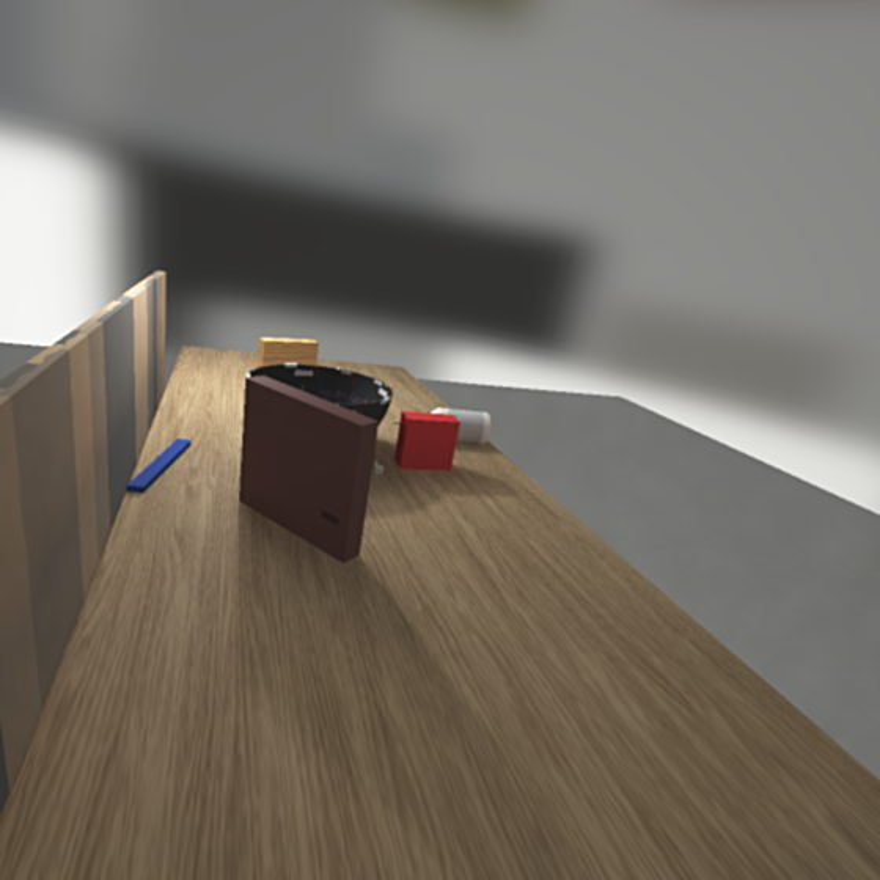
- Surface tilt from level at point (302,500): 90°
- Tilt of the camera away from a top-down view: 71°
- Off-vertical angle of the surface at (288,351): 0°
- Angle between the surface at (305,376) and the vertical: 11°
